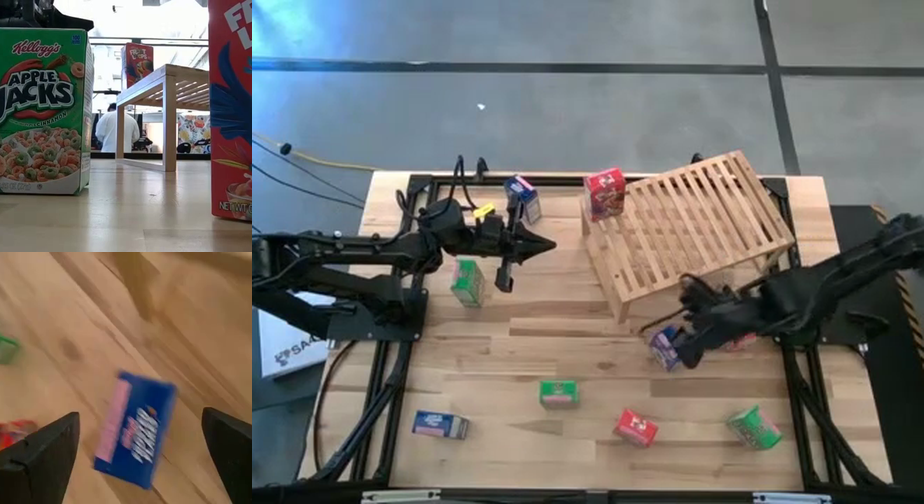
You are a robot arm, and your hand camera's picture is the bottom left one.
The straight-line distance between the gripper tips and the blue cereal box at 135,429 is 2.8 inches.
